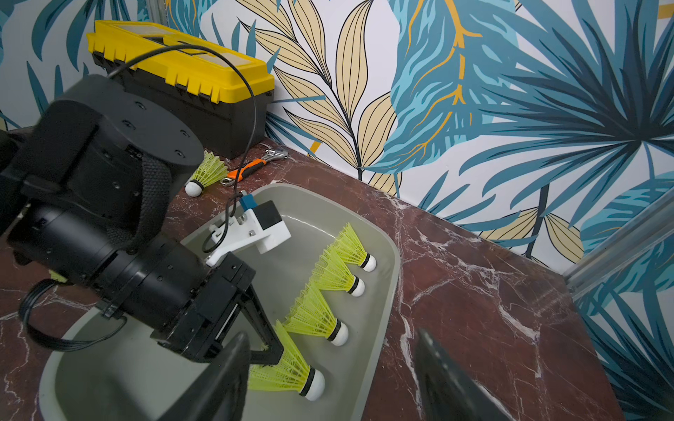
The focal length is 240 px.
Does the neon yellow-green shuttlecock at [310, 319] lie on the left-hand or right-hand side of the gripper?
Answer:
Left
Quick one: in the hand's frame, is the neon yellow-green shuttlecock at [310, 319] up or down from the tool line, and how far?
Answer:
0.154 metres down
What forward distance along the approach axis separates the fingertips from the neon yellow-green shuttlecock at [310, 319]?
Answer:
Approximately 0.138 metres
